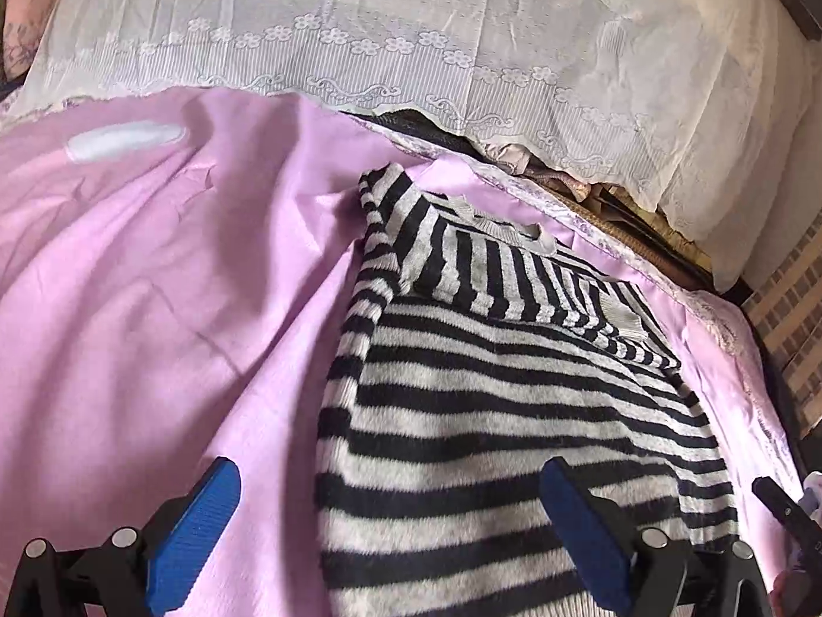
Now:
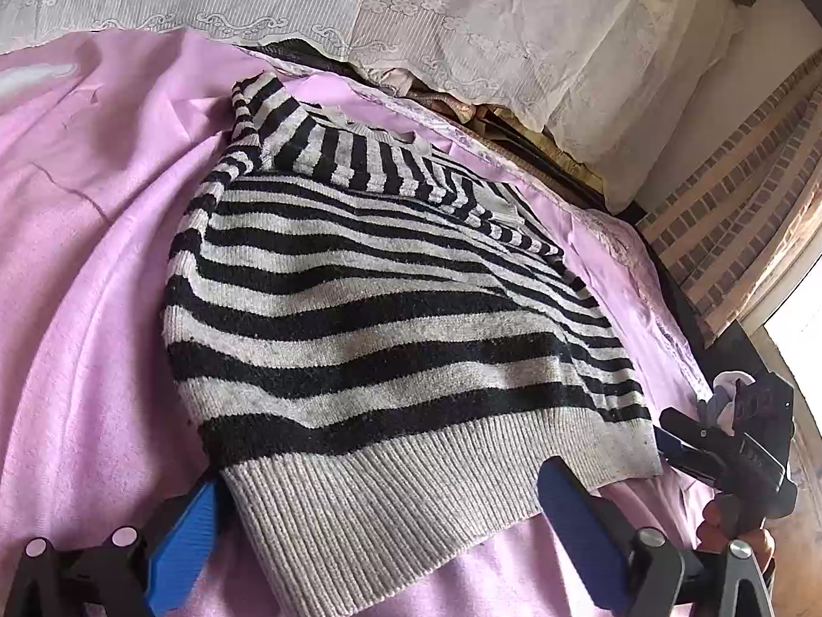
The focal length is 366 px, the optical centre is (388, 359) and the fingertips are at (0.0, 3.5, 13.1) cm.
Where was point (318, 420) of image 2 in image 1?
[454, 598]
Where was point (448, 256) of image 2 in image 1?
[582, 402]
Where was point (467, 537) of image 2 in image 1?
out of view
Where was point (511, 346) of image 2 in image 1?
[631, 513]
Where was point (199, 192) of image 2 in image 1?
[344, 348]
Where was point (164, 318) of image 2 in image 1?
[319, 522]
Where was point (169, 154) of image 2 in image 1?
[303, 282]
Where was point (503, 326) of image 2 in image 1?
[628, 495]
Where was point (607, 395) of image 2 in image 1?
[705, 527]
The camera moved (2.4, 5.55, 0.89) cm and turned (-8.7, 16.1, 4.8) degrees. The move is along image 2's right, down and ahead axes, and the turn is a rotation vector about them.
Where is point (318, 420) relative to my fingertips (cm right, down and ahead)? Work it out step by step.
In image 1: (454, 598)
Lens distortion: too large to triangulate
Depth ≈ 13.6 cm
Right of the camera = (x − centre x) × depth / focal length = (318 − 388) × 13.6 / 366 = -2.6 cm
Down from the camera = (y − centre y) × depth / focal length = (420 − 359) × 13.6 / 366 = 2.3 cm
Offset = (right, down, depth) − fingertips = (-2.6, 2.3, 13.6) − (0.0, 3.5, 13.1) = (-2.6, -1.2, 0.5) cm
Between the fingers? maybe
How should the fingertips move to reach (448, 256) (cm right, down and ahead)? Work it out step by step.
In image 1: (582, 402)
Lens distortion: too large to triangulate
Depth ≈ 24.2 cm
Right of the camera ≈ 4.1 cm
Down from the camera ≈ -7.1 cm
Offset = (right, down, depth) − fingertips = (4.1, -7.1, 24.2) − (0.0, 3.5, 13.1) = (4.1, -10.6, 11.1) cm
Between the fingers? no
